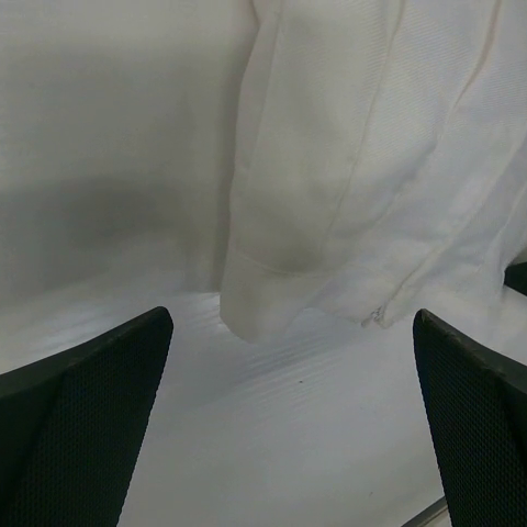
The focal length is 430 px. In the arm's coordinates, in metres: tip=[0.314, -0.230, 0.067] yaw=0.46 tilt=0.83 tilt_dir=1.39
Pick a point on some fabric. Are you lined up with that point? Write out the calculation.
Fabric: at (354, 139)
Spot straight below the gripper: (246, 290)
Error right in the picture ≈ 0.029 m
Error up in the picture ≈ 0.059 m
Picture right, in the arm's axes = (cos(yaw), sin(yaw)) = (cos(0.46), sin(0.46)) = (0.896, 0.444)
Picture up, in the arm's axes = (-sin(yaw), cos(yaw)) = (-0.444, 0.896)
Move = error right × picture right + error up × picture up = 0.029 × (0.896, 0.444) + 0.059 × (-0.444, 0.896) = (0.000, 0.066) m
New position = tip + move = (0.314, -0.230) + (0.000, 0.066) = (0.314, -0.164) m
Length of the move = √(0.000² + 0.066²) = 0.066 m
Lined up (within 0.02 m)? 0.066 ≥ 0.02, so no
